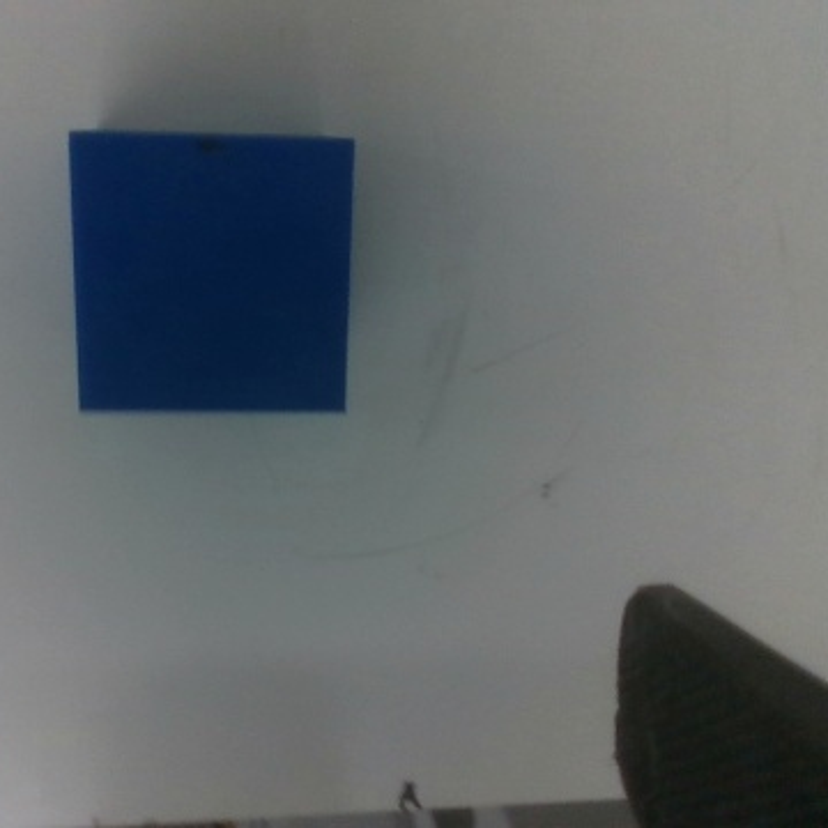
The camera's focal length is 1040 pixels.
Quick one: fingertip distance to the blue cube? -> It's 9.9cm.
